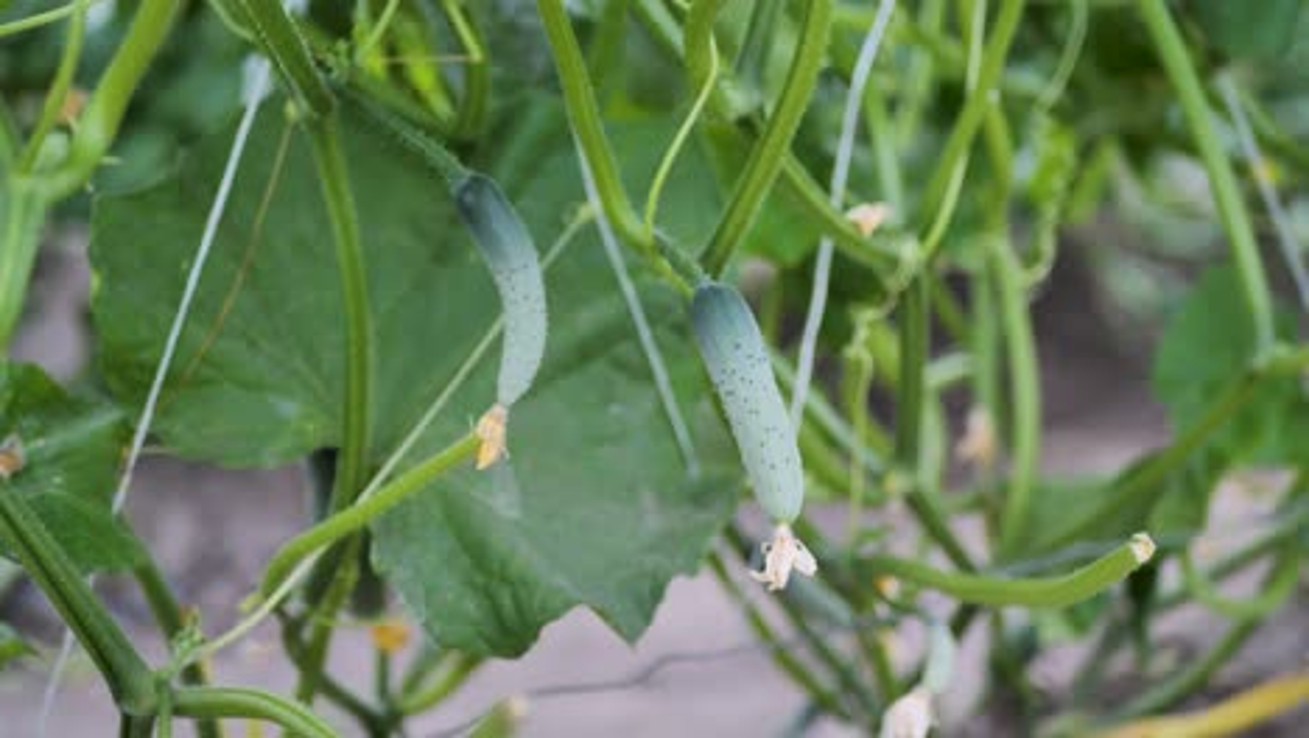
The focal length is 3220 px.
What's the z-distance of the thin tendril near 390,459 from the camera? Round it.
~101cm
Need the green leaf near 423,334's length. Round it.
~23cm
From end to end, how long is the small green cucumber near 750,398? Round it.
~7cm
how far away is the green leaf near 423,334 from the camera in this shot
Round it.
~106cm
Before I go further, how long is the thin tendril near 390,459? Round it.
~18cm
